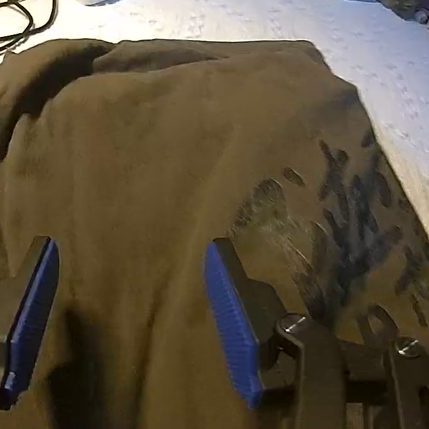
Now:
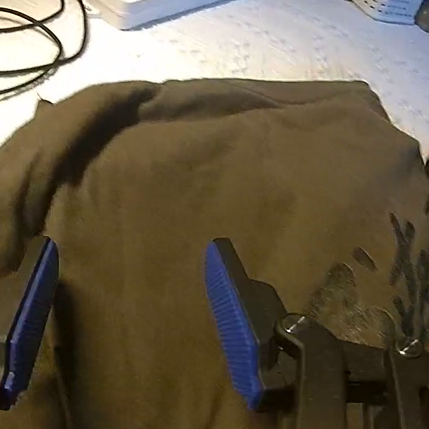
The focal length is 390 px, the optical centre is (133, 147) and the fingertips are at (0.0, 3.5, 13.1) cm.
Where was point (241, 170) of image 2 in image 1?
[184, 108]
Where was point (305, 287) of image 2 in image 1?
[235, 198]
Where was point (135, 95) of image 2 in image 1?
[89, 49]
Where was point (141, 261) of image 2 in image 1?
[93, 184]
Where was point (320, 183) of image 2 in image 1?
[254, 116]
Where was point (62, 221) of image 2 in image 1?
[18, 142]
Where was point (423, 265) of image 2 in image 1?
[359, 188]
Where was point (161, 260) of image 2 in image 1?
[109, 181]
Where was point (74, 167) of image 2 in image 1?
[34, 104]
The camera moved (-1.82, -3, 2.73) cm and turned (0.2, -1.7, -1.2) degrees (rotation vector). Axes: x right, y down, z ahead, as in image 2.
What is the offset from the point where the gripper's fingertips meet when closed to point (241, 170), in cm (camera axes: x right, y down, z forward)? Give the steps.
Match in image 1: (184, 108)
Lens distortion: small
Corrected for the turn = (184, 108) rotated by (-0.2, 1.7, 1.2) degrees = (197, 110)
Parallax in y = 110 - 170 = -60 px
Pixels from centre = 110 - 147 = -37 px
Depth = (focal length * move down - pixels from centre * move ahead) / parallax = (390 * (-3) - (-37) * 2.73) / (-60) = (-1170 - (-101.01)) / (-60) = -1068.99 / (-60) = 17.8 cm
Right of the camera: about 5.1 cm
Down from the camera: about 1.1 cm
From the fingertips = (right, down, depth) - fingertips = (5.1, 1.1, 17.8) - (0.0, 3.5, 13.1) = (5.1, -2.4, 4.7) cm
Would closing now pinch that exact spot? no
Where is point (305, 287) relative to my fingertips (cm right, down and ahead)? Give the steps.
Match in image 1: (235, 198)
Lens distortion: too large to triangulate
Depth by eye: about 13.0 cm
Right of the camera: about 6.5 cm
Down from the camera: about 5.3 cm
From the fingertips = (right, down, depth) - fingertips = (6.5, 5.3, 13.0) - (0.0, 3.5, 13.1) = (6.5, 1.8, -0.1) cm
Would closing now pinch that exact spot? no
